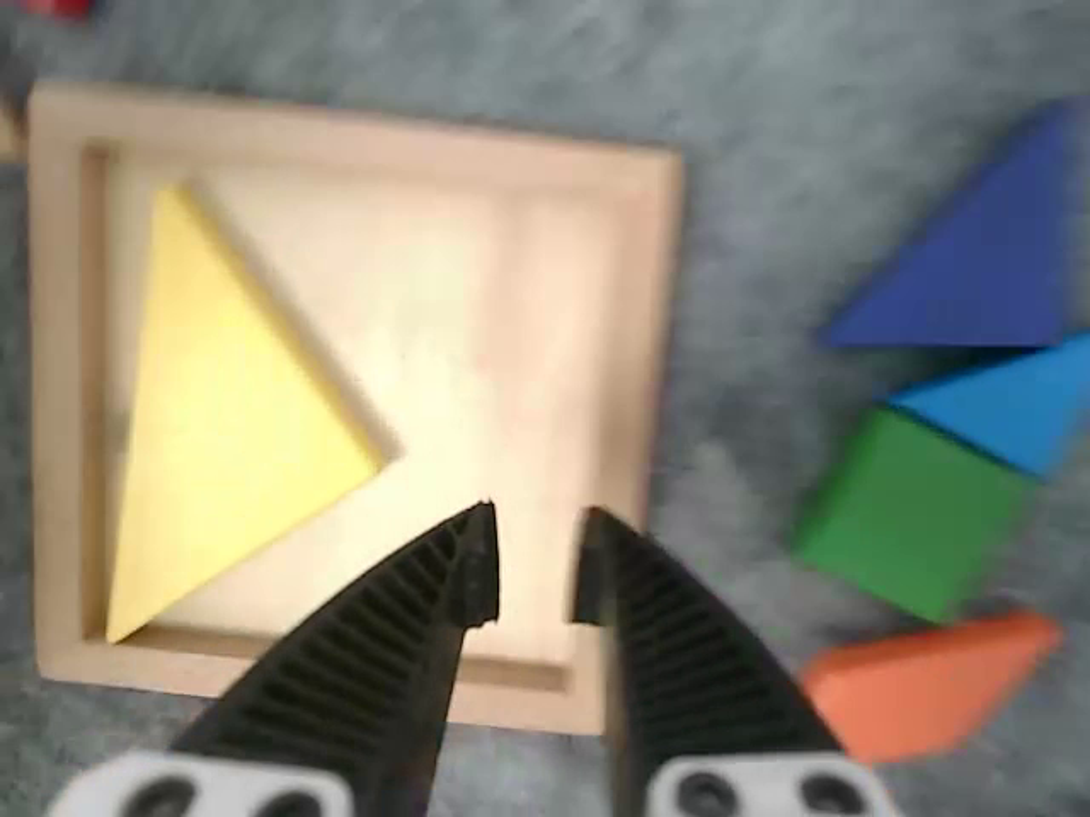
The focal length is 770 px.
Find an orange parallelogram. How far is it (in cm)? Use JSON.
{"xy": [920, 683], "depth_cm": 16.3}
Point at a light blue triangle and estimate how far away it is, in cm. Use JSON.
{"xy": [1005, 411], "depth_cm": 15.5}
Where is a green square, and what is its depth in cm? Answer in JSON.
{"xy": [903, 513], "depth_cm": 15.6}
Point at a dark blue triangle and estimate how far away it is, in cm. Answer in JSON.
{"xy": [980, 256], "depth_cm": 15.1}
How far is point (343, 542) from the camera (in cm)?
16.4
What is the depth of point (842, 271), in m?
0.159
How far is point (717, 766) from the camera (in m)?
0.078
